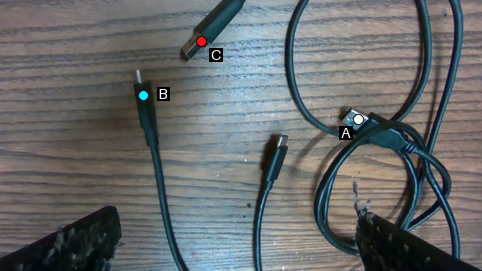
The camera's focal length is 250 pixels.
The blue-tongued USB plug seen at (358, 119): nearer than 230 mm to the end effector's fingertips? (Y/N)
Y

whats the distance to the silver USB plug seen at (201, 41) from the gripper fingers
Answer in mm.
Around 91 mm, I'd say.

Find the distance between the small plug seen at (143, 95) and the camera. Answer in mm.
About 129 mm.

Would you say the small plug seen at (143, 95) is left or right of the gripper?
That's left.

